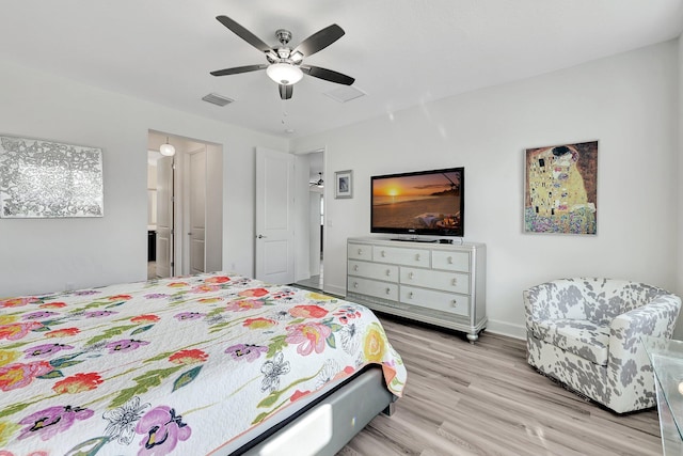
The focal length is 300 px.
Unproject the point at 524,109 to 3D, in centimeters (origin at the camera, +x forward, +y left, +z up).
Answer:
(303, -182, 118)

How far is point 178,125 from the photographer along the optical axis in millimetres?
3982

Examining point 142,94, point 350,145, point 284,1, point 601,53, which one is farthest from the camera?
point 350,145

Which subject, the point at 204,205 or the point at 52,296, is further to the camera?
the point at 204,205

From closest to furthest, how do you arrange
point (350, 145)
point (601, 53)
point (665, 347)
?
point (665, 347) < point (601, 53) < point (350, 145)

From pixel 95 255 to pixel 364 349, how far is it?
334 centimetres

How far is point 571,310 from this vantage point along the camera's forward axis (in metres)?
2.49

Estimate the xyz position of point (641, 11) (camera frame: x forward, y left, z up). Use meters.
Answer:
(2.06, -2.03, 1.46)

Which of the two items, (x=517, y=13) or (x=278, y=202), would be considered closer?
(x=517, y=13)

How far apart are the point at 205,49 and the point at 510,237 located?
333cm

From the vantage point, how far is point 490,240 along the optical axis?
324 cm

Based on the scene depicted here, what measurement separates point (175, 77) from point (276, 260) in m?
2.91

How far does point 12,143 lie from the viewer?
284 cm

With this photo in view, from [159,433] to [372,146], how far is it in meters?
3.86

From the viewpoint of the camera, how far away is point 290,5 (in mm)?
2023

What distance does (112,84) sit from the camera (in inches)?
127

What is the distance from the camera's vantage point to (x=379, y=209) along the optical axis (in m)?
3.99

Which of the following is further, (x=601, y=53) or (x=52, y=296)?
(x=601, y=53)

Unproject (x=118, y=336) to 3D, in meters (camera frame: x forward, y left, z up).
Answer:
(1.39, 1.02, -0.50)

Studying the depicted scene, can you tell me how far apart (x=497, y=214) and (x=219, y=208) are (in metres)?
3.76

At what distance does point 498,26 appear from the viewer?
2213mm

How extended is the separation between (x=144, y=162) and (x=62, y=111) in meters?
0.84

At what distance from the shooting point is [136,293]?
214 centimetres
